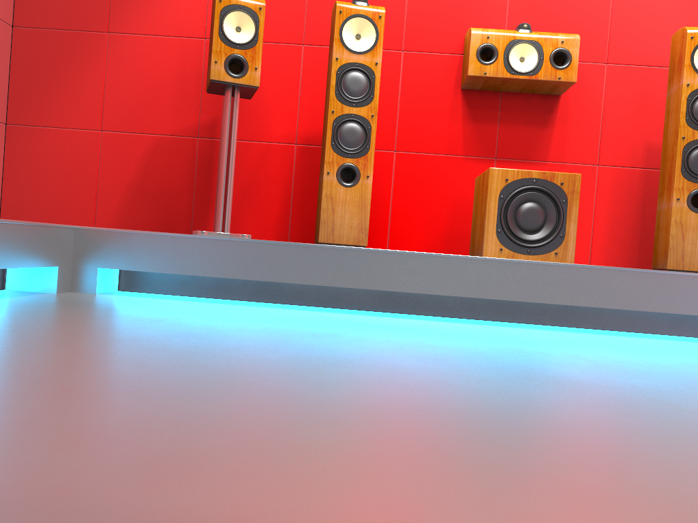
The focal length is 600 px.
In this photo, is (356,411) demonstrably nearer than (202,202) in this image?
Yes

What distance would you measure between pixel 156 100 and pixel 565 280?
2.16 metres

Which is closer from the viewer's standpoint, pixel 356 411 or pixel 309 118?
pixel 356 411

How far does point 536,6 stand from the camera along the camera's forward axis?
298cm

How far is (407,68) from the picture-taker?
3.01 m

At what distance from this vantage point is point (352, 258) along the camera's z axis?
2244 mm

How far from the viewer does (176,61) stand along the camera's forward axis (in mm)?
3061

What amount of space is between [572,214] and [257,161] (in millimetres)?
1536

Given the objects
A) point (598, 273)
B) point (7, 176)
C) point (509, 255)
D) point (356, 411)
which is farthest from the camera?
point (7, 176)

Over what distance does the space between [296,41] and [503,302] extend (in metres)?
1.66

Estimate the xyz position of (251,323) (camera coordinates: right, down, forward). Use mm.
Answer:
(-291, 184, 1801)

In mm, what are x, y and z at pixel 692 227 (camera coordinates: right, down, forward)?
(1391, -137, 2449)

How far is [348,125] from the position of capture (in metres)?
2.47

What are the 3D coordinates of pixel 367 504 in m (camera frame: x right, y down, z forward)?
(0.02, 0.23, 0.57)

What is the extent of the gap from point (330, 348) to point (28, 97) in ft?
8.27

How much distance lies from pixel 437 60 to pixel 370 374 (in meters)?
2.23

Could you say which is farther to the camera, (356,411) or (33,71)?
(33,71)

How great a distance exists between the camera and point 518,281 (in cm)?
222

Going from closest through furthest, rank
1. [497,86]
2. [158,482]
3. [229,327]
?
[158,482] → [229,327] → [497,86]

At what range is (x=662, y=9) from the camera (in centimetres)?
295

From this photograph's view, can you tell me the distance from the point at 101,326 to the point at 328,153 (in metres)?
1.25

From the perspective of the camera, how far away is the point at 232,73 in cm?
249

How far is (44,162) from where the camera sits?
3098mm
